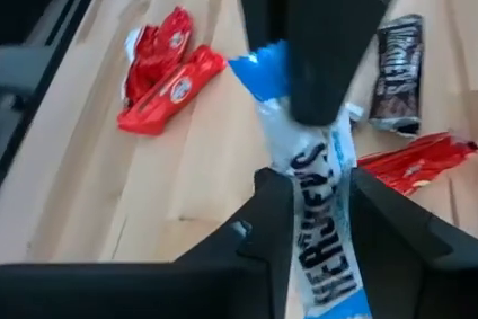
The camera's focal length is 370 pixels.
Question: Hey, how wide's the brown candy in inches? Reply in plain English.
Answer: 1.0 in or so.

